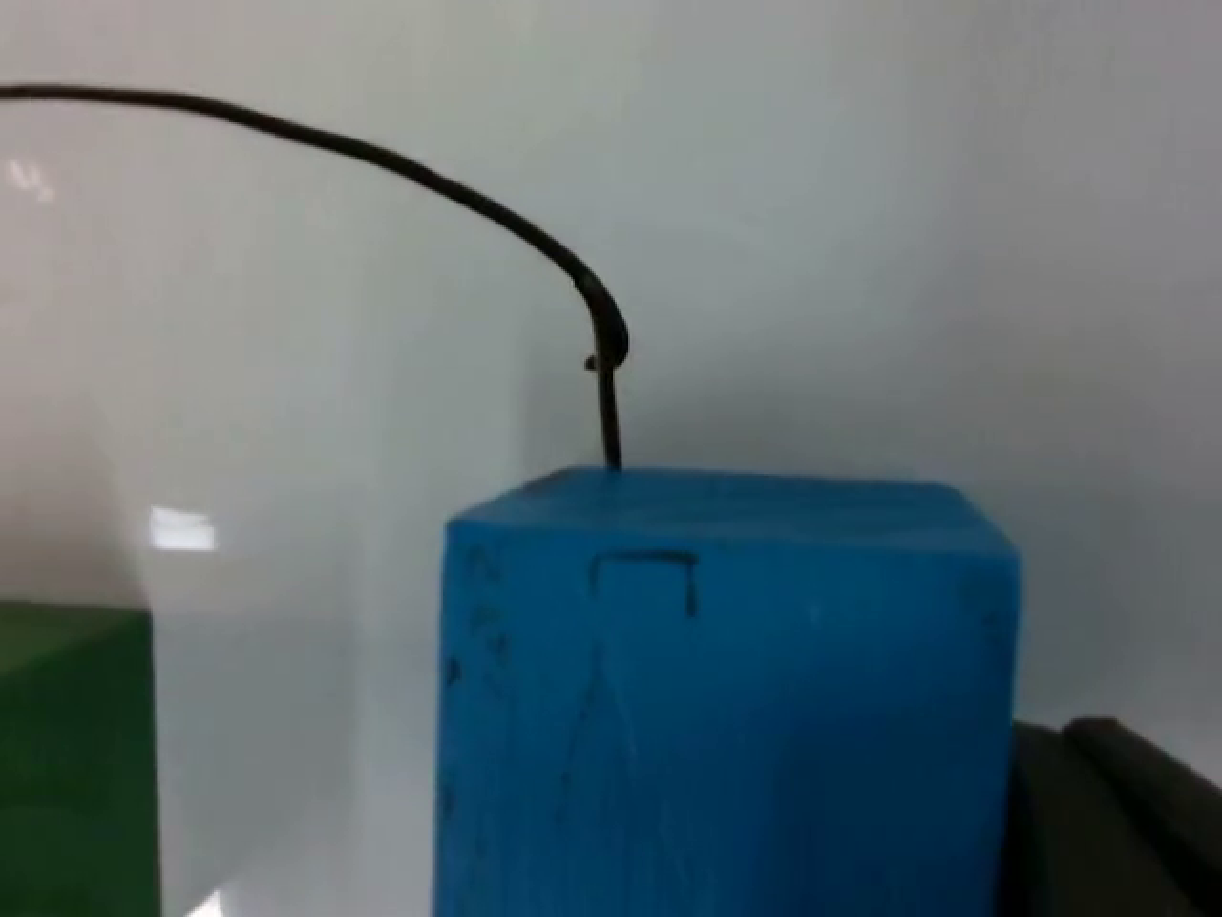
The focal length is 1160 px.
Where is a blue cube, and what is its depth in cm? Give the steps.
Pixel: (726, 690)
Edge pixels: (440, 690), (1011, 703)
Size in pixels = √((1011 - 440)² + (703 - 690)²) = 571 px
Actual size ≈ 5.0 cm
Distance from the camera = focal length × actual size / size in pixels = 1160 × 5.0 / 571 = 10.2 cm
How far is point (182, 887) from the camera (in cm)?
17.0
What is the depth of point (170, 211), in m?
0.16
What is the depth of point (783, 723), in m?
0.10
